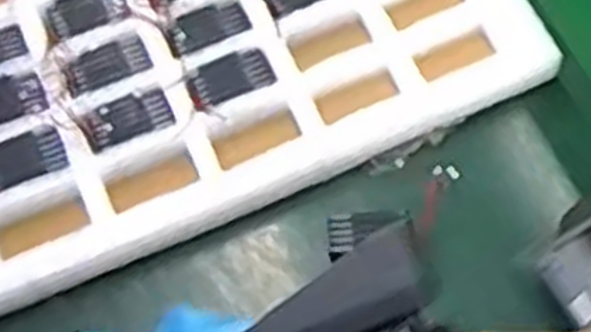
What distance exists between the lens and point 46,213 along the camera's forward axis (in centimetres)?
49.7

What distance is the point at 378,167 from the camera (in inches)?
19.95

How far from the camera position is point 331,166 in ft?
1.64

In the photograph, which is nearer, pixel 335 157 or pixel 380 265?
pixel 380 265

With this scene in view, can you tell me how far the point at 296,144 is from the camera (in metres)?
0.49

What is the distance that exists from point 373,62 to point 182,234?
12.8 centimetres

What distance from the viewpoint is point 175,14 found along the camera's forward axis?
52.5 centimetres

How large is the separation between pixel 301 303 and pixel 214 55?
0.19m

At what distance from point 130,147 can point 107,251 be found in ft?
0.17

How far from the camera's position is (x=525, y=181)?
50.0cm

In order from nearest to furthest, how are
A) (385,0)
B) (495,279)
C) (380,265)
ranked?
(380,265), (495,279), (385,0)

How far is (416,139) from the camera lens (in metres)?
0.50

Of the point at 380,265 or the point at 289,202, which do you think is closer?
the point at 380,265

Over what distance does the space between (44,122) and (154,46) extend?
0.07 m

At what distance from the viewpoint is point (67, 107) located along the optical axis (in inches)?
19.95

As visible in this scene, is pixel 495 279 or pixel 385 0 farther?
pixel 385 0

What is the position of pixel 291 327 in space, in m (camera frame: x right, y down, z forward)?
(-0.001, 0.057, 0.364)

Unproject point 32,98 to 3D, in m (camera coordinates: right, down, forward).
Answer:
(-0.129, -0.034, 0.511)

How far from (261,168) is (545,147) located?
146mm

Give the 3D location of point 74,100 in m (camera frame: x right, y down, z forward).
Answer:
(-0.108, -0.033, 0.509)

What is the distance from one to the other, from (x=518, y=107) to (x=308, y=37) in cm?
11.4

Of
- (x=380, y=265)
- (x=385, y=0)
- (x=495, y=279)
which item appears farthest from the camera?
(x=385, y=0)

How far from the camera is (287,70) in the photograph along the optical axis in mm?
508
